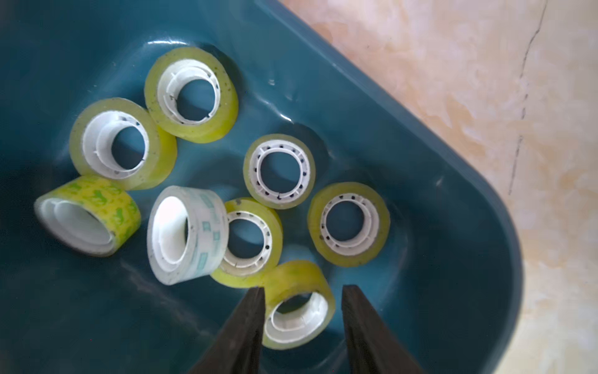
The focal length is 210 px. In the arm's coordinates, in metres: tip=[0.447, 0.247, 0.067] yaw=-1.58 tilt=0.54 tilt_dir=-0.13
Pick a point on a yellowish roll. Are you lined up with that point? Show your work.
Yellowish roll: at (299, 275)
Spot straight below the gripper: (297, 289)
Error right in the picture ≈ 0.001 m
Error up in the picture ≈ 0.007 m
Picture right, in the arm's axes = (cos(yaw), sin(yaw)) = (cos(-1.58), sin(-1.58)) = (-0.009, -1.000)
Picture up, in the arm's axes = (-sin(yaw), cos(yaw)) = (1.000, -0.009)
Move = error right * picture right + error up * picture up = 0.001 * (-0.009, -1.000) + 0.007 * (1.000, -0.009) = (0.007, -0.001) m
Target = tip + move = (0.447, 0.247) + (0.007, -0.001) = (0.454, 0.246) m
Length of the move = sqrt(0.007^2 + (-0.001)^2) = 0.007 m
Lined up (within 0.02 m)? 0.007 < 0.02, so yes
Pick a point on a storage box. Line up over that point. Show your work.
Storage box: at (420, 155)
Spot straight below the gripper: (297, 289)
Error right in the picture ≈ 0.053 m
Error up in the picture ≈ 0.063 m
Picture right, in the arm's axes = (cos(yaw), sin(yaw)) = (cos(-1.58), sin(-1.58)) = (-0.009, -1.000)
Picture up, in the arm's axes = (-sin(yaw), cos(yaw)) = (1.000, -0.009)
Move = error right * picture right + error up * picture up = 0.053 * (-0.009, -1.000) + 0.063 * (1.000, -0.009) = (0.063, -0.054) m
Target = tip + move = (0.447, 0.247) + (0.063, -0.054) = (0.510, 0.193) m
Length of the move = sqrt(0.063^2 + (-0.054)^2) = 0.083 m
Lined up already (within 0.02 m)? 0.083 >= 0.02, so no
